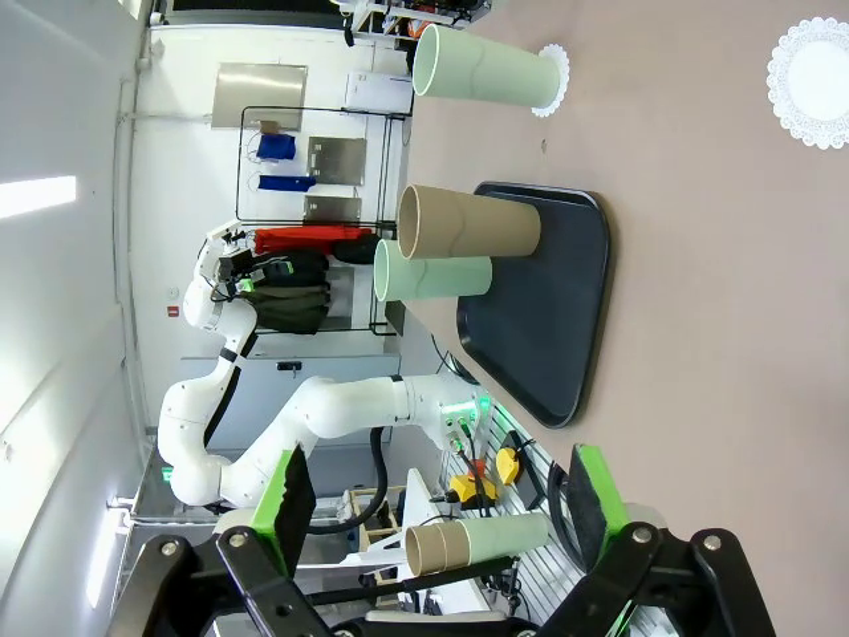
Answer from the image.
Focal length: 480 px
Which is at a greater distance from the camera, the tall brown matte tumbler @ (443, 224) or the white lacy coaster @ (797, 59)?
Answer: The tall brown matte tumbler.
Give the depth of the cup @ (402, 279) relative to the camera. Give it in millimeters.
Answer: 632 millimeters.
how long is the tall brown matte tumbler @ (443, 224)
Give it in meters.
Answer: 0.170 meters.
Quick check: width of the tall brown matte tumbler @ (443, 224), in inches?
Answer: 2.7 inches.
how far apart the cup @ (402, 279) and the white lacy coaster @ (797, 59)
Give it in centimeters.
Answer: 51.8 centimeters.
